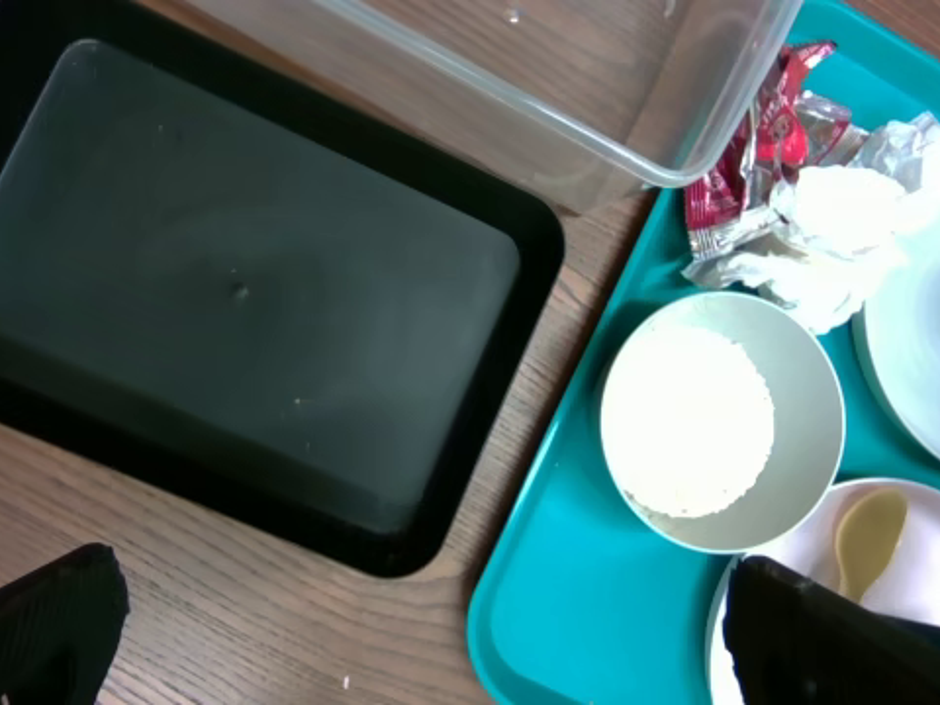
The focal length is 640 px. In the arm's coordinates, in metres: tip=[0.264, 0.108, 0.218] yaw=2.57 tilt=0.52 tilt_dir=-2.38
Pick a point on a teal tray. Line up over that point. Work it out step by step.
Teal tray: at (588, 613)
Where the gripper would land: (364, 444)
Gap right in the picture ~ 0.116 m
Gap up in the picture ~ -0.087 m
Picture right, in the arm's axes = (cos(yaw), sin(yaw)) = (cos(2.57), sin(2.57)) = (-0.841, 0.541)
Picture up, in the arm's axes = (-sin(yaw), cos(yaw)) = (-0.541, -0.841)
Move = gap right * picture right + gap up * picture up = 0.116 * (-0.841, 0.541) + (-0.087) * (-0.541, -0.841) = (-0.050, 0.136) m
Goal = tip + move = (0.264, 0.108) + (-0.050, 0.136) = (0.214, 0.244) m
Length of the move = sqrt((-0.050)**2 + 0.136**2) = 0.145 m
Already lined up (within 0.02 m)? 0.145 >= 0.02, so no
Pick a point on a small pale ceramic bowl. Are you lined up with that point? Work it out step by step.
Small pale ceramic bowl: at (741, 316)
Where the gripper would land: (364, 444)
Gap right in the picture ~ 0.180 m
Gap up in the picture ~ 0.066 m
Picture right, in the arm's axes = (cos(yaw), sin(yaw)) = (cos(2.57), sin(2.57)) = (-0.841, 0.541)
Picture up, in the arm's axes = (-sin(yaw), cos(yaw)) = (-0.541, -0.841)
Move = gap right * picture right + gap up * picture up = 0.180 * (-0.841, 0.541) + 0.066 * (-0.541, -0.841) = (-0.187, 0.042) m
Goal = tip + move = (0.264, 0.108) + (-0.187, 0.042) = (0.077, 0.150) m
Length of the move = sqrt((-0.187)**2 + 0.042**2) = 0.192 m
Lined up (within 0.02 m)? 0.192 >= 0.02, so no
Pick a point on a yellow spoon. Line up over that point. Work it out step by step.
Yellow spoon: at (870, 527)
Where the gripper would land: (364, 444)
Gap right in the picture ~ 0.271 m
Gap up in the picture ~ -0.043 m
Picture right, in the arm's axes = (cos(yaw), sin(yaw)) = (cos(2.57), sin(2.57)) = (-0.841, 0.541)
Picture up, in the arm's axes = (-sin(yaw), cos(yaw)) = (-0.541, -0.841)
Move = gap right * picture right + gap up * picture up = 0.271 * (-0.841, 0.541) + (-0.043) * (-0.541, -0.841) = (-0.205, 0.183) m
Goal = tip + move = (0.264, 0.108) + (-0.205, 0.183) = (0.059, 0.291) m
Length of the move = sqrt((-0.205)**2 + 0.183**2) = 0.275 m
Already lined up (within 0.02 m)? 0.275 >= 0.02, so no
